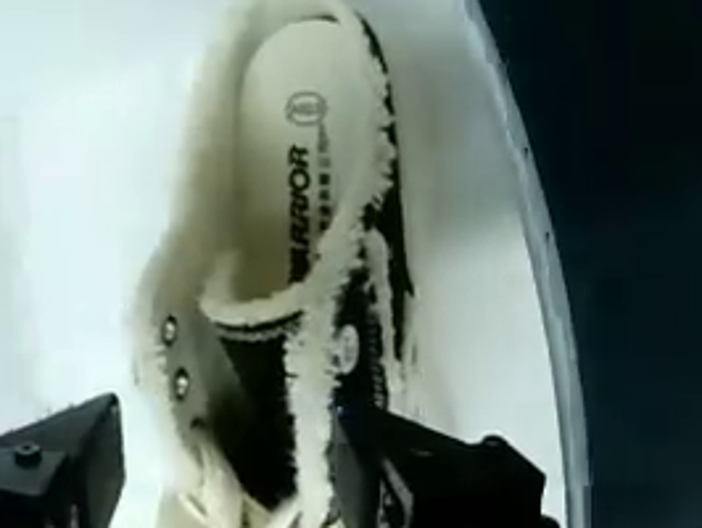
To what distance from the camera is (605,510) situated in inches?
7.39

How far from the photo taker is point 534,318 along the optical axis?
0.197 metres

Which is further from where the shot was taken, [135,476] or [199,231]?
[135,476]

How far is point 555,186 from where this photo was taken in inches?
7.53

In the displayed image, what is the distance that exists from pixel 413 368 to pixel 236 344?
7.1cm

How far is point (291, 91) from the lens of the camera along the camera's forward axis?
188mm

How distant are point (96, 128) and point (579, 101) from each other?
0.229 metres

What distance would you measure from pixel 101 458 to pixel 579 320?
16.2cm

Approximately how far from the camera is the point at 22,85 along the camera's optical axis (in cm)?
23.3

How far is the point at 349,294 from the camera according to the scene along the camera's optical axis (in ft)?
0.473

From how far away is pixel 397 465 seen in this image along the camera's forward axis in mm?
90

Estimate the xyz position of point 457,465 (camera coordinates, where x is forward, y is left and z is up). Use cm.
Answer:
(9.0, -1.9, -3.4)

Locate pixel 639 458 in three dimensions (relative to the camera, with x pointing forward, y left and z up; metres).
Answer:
(0.183, -0.113, -0.074)

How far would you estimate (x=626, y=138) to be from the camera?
7.12 inches

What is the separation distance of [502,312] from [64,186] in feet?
0.751

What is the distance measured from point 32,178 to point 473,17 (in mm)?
250

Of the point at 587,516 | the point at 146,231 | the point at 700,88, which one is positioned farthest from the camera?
the point at 146,231

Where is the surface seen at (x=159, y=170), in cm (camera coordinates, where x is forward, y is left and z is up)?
(24.8, 8.9, 4.4)

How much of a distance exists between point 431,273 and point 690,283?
0.329 ft

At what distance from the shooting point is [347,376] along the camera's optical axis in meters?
0.141

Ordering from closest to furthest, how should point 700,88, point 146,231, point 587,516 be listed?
point 700,88
point 587,516
point 146,231

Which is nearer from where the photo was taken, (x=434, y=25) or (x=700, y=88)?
(x=700, y=88)

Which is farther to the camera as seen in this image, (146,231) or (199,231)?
(146,231)
